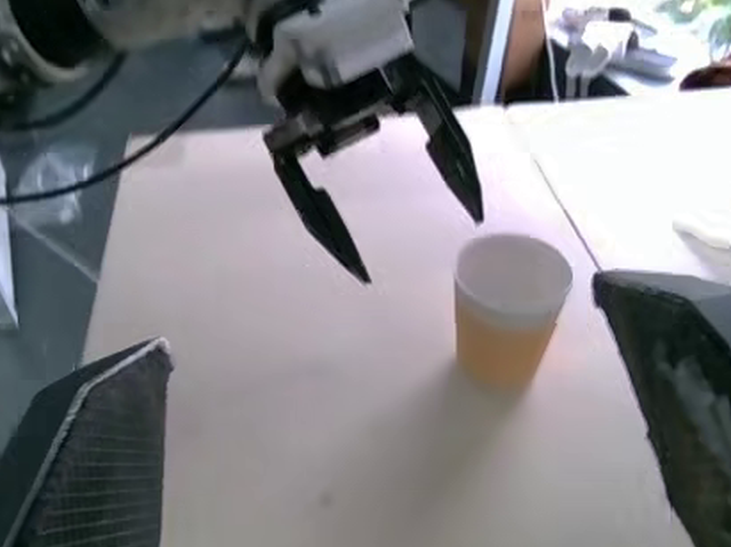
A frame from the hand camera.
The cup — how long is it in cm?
approximately 9.8 centimetres
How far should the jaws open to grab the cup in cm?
approximately 6.5 centimetres
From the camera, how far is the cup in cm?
approximately 46.0 centimetres
